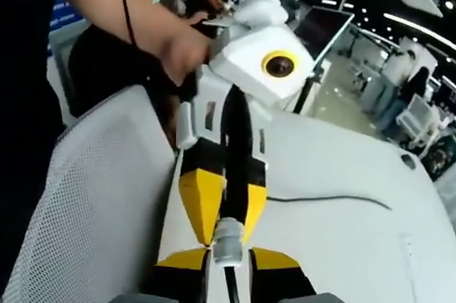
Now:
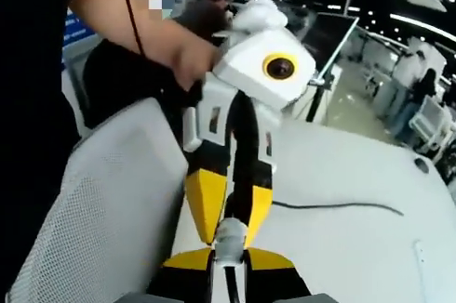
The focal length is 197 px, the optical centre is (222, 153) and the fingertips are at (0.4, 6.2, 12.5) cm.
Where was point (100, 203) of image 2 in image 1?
[87, 196]
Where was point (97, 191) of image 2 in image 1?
[83, 184]
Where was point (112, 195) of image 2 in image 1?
[98, 188]
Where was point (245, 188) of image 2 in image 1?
[240, 186]
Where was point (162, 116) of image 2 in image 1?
[149, 105]
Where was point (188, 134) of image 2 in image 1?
[183, 130]
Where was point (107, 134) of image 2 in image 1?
[93, 123]
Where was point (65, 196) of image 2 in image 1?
[51, 190]
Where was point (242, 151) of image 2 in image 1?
[236, 148]
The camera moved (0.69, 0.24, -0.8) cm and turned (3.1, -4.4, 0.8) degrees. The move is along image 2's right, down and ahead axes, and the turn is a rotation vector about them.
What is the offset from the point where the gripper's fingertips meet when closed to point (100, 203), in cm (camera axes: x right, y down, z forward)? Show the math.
Match in image 1: (87, 196)
Lens distortion: too large to triangulate
Depth by eye ≈ 21.3 cm
Right of the camera ≈ -15.6 cm
Down from the camera ≈ 6.3 cm
From the fingertips = (right, down, depth) - fingertips = (-15.6, 6.3, 21.3) - (0.4, 6.2, 12.5) = (-16.0, 0.1, 8.8) cm
Would closing now pinch that exact spot? no
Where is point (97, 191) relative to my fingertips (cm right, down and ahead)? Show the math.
Match in image 1: (83, 184)
Lens distortion: too large to triangulate
Depth by eye ≈ 21.1 cm
Right of the camera ≈ -15.9 cm
Down from the camera ≈ 4.7 cm
From the fingertips = (right, down, depth) - fingertips = (-15.9, 4.7, 21.1) - (0.4, 6.2, 12.5) = (-16.3, -1.5, 8.6) cm
Would closing now pinch that exact spot? no
